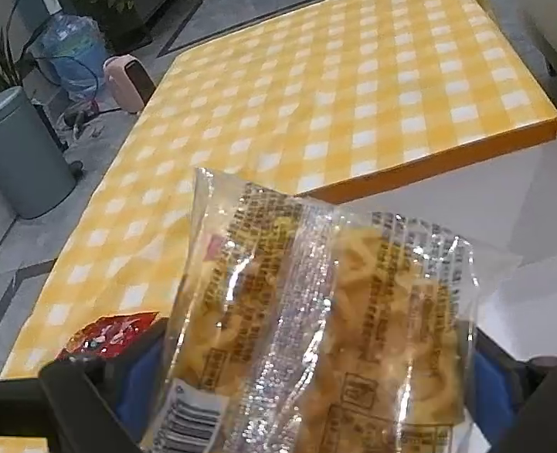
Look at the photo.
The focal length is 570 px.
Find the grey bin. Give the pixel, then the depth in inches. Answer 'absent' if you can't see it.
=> <18, 153>, 69 in
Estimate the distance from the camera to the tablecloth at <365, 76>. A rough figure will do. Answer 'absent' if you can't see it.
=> around 29 in
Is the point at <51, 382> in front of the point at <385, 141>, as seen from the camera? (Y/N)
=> Y
